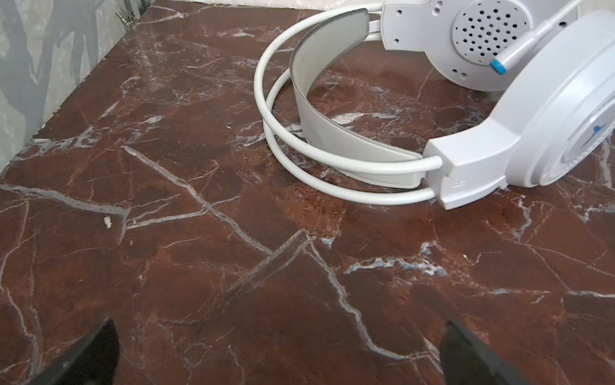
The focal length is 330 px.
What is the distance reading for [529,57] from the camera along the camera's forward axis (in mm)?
186

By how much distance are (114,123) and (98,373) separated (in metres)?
0.22

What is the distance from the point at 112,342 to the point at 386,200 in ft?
0.49

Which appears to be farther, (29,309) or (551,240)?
(551,240)

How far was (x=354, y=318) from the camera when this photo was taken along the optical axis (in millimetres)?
178

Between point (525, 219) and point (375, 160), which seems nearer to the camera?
point (375, 160)

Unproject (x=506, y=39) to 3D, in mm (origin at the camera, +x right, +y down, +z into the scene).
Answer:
(145, -106, 247)

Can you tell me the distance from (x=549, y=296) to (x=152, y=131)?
271 mm

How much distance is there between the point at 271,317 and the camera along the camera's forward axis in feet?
0.57

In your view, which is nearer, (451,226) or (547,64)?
(547,64)

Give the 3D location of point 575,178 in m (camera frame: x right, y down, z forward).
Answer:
(0.178, -0.011, 0.240)

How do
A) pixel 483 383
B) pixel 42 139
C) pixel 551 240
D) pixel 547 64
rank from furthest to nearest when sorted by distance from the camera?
pixel 42 139
pixel 551 240
pixel 547 64
pixel 483 383

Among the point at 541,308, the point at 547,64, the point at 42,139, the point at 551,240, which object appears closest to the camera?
the point at 547,64

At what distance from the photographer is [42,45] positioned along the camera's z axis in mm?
292

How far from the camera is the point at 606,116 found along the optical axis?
0.592 ft

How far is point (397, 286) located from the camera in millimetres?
189

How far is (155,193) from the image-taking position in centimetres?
21.2

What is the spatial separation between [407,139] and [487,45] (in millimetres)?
91

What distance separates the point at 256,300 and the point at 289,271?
0.92 inches

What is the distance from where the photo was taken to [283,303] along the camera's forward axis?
17.9 centimetres

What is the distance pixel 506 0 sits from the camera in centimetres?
22.7

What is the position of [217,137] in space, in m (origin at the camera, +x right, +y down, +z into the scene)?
(-0.071, -0.040, 0.245)

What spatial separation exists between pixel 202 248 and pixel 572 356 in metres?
0.19
